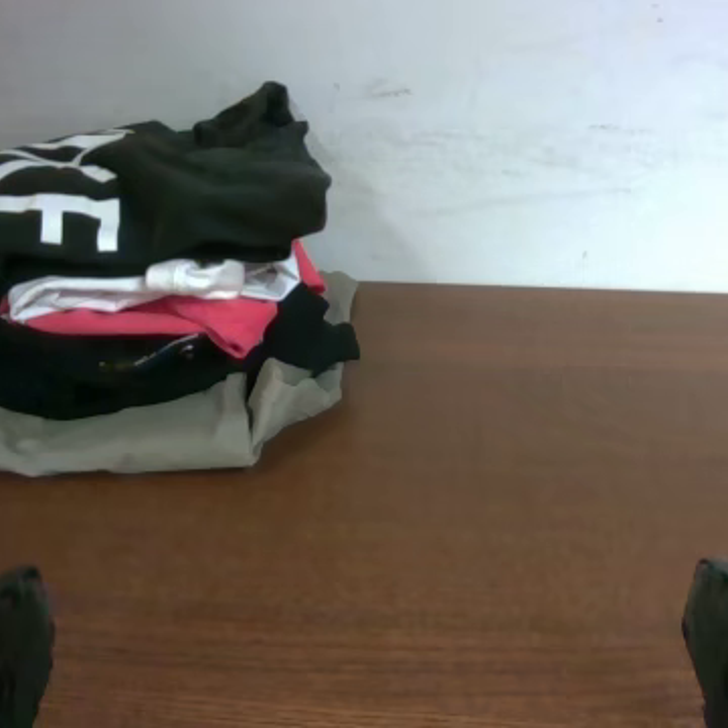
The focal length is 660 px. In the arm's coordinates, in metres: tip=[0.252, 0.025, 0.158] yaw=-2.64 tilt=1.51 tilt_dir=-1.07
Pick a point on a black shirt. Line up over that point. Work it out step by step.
Black shirt: pixel (150, 193)
Spot straight below the gripper: below the picture
Offset right in the picture ≈ -0.136 m
Offset up in the picture ≈ 0.331 m
Picture right, in the arm's axes = (cos(yaw), sin(yaw)) = (cos(-2.64), sin(-2.64)) = (-0.877, -0.481)
Picture up, in the arm's axes = (-sin(yaw), cos(yaw)) = (0.481, -0.877)
Move = offset right × picture right + offset up × picture up = -0.136 × (-0.877, -0.481) + 0.331 × (0.481, -0.877) = (0.278, -0.225) m
New position = tip + move = (0.252, 0.025) + (0.278, -0.225) = (0.530, -0.200) m
Length of the move = √(0.278² + (-0.225)²) = 0.358 m
Lined up before moving (within 0.02 m)? 0.358 ≥ 0.02, so no
